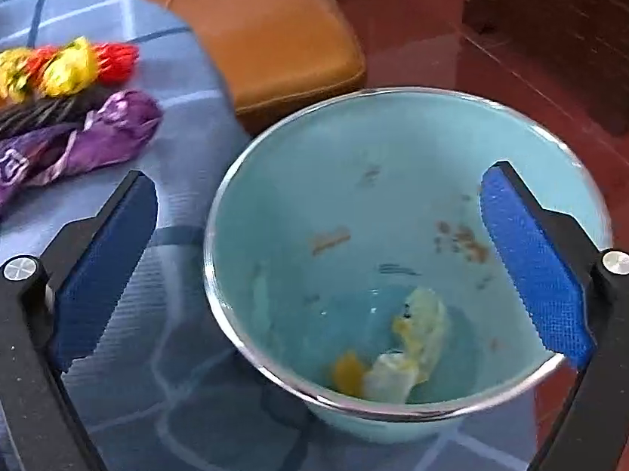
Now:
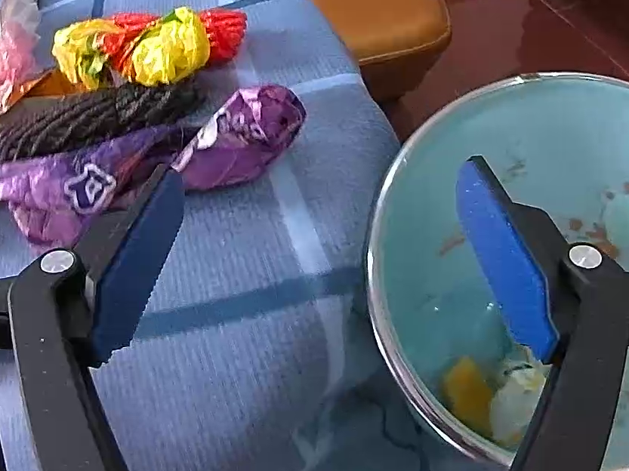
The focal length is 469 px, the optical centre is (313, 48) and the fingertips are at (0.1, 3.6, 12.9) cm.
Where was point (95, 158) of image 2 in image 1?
[14, 146]
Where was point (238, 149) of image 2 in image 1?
[110, 135]
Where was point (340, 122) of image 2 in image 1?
[200, 126]
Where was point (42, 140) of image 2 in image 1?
out of view
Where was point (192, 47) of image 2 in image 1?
[83, 65]
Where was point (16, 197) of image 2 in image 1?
out of view
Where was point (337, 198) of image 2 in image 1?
[187, 179]
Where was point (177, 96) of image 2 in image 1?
[78, 105]
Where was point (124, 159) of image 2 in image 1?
[34, 146]
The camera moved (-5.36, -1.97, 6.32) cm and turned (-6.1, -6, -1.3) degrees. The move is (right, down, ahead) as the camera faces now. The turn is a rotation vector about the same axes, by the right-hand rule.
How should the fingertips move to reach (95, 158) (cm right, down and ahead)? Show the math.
Match in image 1: (14, 146)
Lens distortion: too large to triangulate
Estimated depth ~ 18.0 cm
Right of the camera ~ -9.3 cm
Down from the camera ~ 4.7 cm
Offset = (right, down, depth) - fingertips = (-9.3, 4.7, 18.0) - (0.1, 3.6, 12.9) = (-9.4, 1.1, 5.1) cm
Is that point where the fingertips would close? no
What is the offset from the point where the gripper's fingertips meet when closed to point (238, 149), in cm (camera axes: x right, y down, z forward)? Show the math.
Match in image 1: (110, 135)
Lens distortion: too large to triangulate
Estimated depth ~ 17.3 cm
Right of the camera ~ -2.9 cm
Down from the camera ~ 3.8 cm
Offset = (right, down, depth) - fingertips = (-2.9, 3.8, 17.3) - (0.1, 3.6, 12.9) = (-3.0, 0.2, 4.4) cm
Is that point where the fingertips would close? no
